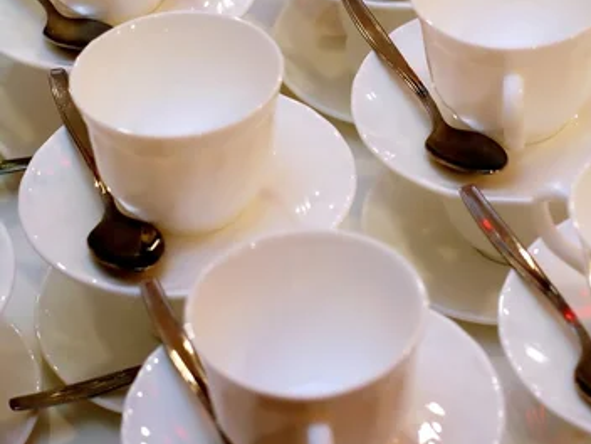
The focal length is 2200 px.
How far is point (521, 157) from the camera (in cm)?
93.1
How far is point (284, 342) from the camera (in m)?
0.837
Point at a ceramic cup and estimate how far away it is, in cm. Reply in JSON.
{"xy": [311, 350], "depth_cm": 84.1}
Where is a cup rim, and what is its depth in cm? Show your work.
Location: (304, 241)
Endpoints: (185, 308), (425, 313)
Size in pixels = √((425 − 185)² + (313 − 308)²) = 240 px
Actual size ≈ 8.4 cm
Distance from the camera = focal length × actual size / size in pixels = 2200 × 8.4 / 240 = 77.0 cm
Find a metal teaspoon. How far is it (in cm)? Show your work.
Location: (115, 224)
Endpoints: (51, 71), (138, 271)
Size in pixels = √((138 − 51)² + (271 − 71)²) = 218 px
Actual size ≈ 8.7 cm
Distance from the camera = focal length × actual size / size in pixels = 2200 × 8.7 / 218 = 87.8 cm
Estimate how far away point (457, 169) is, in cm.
91.5
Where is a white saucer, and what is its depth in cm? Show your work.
Location: (274, 211)
Endpoints: (26, 231), (355, 177)
Size in pixels = √((355 − 26)² + (231 − 177)²) = 333 px
Actual size ≈ 13.7 cm
Distance from the camera = focal length × actual size / size in pixels = 2200 × 13.7 / 333 = 90.5 cm
